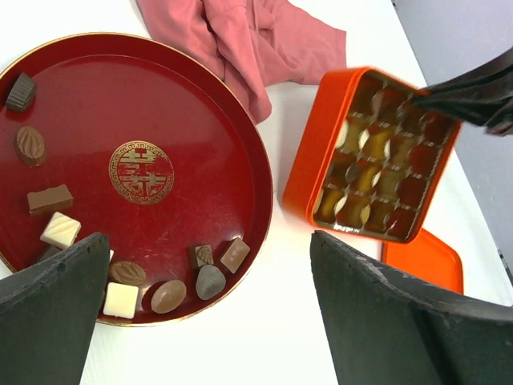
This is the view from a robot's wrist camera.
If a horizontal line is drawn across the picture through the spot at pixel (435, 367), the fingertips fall above it.
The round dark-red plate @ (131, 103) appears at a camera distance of 37.5 centimeters.
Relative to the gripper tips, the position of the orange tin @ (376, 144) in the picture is higher.
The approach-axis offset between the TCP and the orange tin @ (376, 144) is 23.0 centimeters.
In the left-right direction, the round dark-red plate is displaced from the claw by 8.5 centimeters to the left.
